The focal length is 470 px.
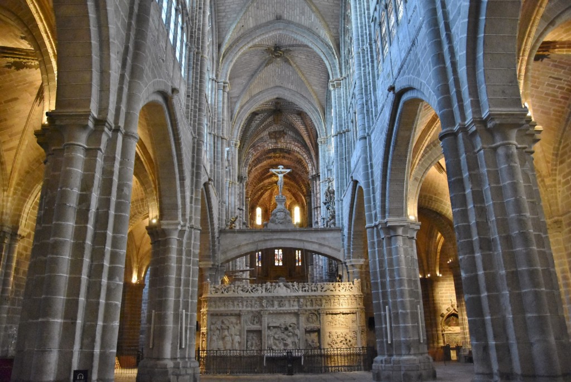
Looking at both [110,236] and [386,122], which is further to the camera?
[386,122]

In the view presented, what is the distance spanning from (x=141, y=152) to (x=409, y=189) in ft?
29.6

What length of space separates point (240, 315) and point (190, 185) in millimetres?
6318

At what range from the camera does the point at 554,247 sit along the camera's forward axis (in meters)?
17.3

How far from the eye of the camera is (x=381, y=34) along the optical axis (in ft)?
53.1

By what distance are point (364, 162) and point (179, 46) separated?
7481 mm

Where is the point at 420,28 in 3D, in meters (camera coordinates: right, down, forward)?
(3.13, -3.77, 10.95)

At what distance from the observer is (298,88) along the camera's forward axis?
33.4 metres

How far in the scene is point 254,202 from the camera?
55.0 meters

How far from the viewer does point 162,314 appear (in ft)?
44.9

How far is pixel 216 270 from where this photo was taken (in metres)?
22.3

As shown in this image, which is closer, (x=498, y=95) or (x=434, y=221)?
(x=498, y=95)

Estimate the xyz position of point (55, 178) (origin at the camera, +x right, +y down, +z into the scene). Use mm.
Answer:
(-3808, -212, 7836)

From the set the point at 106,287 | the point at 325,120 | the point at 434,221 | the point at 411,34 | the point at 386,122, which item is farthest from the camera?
the point at 325,120

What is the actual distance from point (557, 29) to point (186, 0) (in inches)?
470

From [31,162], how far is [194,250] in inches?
307

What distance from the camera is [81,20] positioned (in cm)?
832

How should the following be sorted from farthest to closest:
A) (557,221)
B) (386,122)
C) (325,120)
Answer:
(325,120) > (557,221) > (386,122)

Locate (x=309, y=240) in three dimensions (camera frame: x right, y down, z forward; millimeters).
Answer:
(1171, 2370, 22859)

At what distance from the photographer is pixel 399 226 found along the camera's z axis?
1484 centimetres

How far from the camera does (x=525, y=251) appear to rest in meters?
7.41

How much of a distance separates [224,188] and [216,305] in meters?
8.49

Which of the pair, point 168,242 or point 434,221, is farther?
point 434,221
